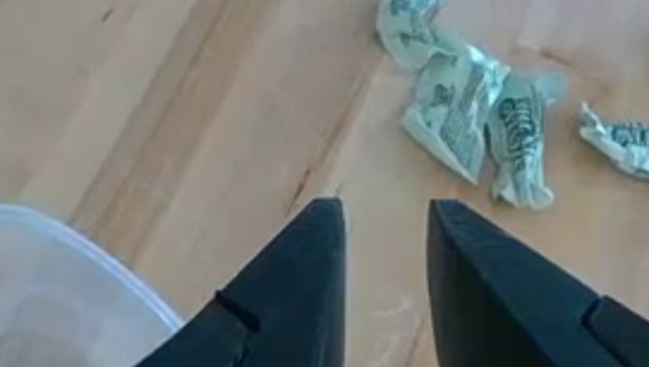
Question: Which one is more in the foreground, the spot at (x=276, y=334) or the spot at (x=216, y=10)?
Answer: Pretty sure it's the spot at (x=276, y=334).

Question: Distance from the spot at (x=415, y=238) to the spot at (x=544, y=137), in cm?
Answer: Roughly 6.6 cm in a straight line.

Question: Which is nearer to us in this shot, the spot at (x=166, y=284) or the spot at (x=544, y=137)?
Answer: The spot at (x=166, y=284) is nearer the lens.

